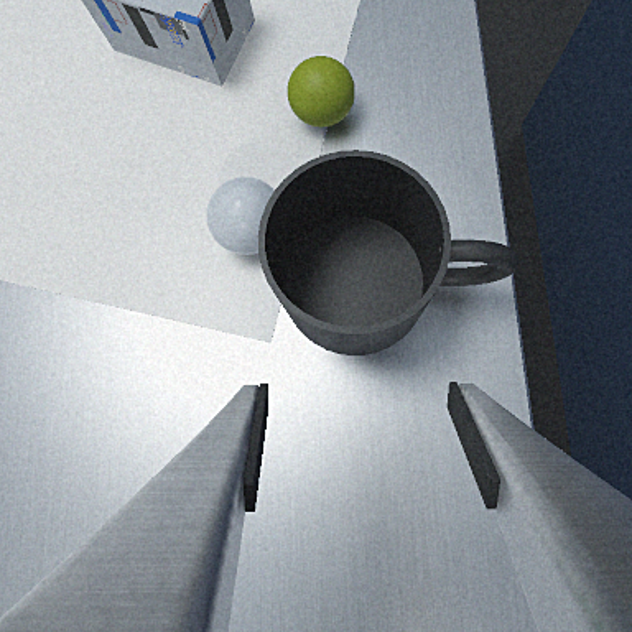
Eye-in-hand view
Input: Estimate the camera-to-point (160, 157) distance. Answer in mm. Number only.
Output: 339
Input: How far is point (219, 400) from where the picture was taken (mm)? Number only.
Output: 313
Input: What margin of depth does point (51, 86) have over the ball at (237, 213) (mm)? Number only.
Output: 69
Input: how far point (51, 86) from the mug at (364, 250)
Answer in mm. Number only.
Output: 230
